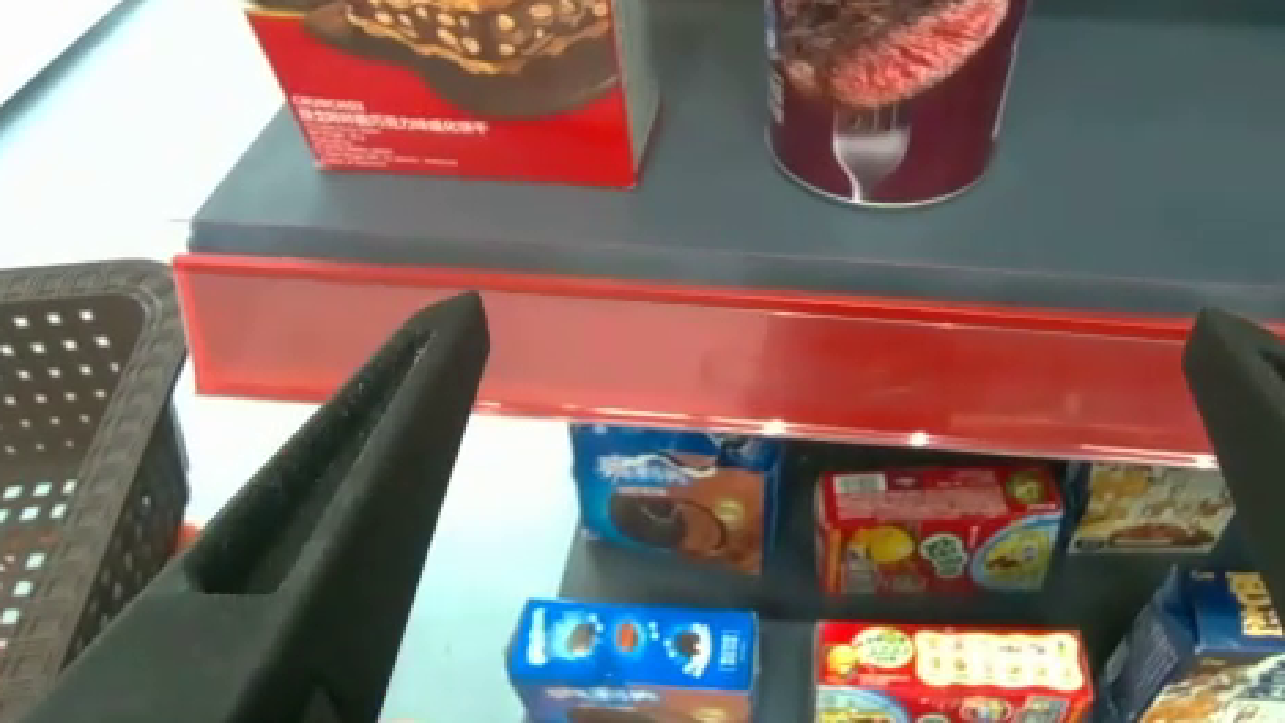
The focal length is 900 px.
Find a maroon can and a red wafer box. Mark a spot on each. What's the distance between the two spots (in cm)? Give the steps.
Maroon can: pixel (889, 31), depth ≈ 19.8 cm
Red wafer box: pixel (453, 17), depth ≈ 20.9 cm
Gap in the image plane ≈ 10.1 cm
Depth gap = 20.9 − 19.8 = 1.1 cm
Distance = √(gap in the image plane² + depth gap²) = √(10.1² + 1.1²) = 10.2 cm
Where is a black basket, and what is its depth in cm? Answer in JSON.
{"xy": [12, 483], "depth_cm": 33.6}
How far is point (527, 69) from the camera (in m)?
0.218
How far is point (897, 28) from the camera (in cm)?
19.7
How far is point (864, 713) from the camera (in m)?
0.477
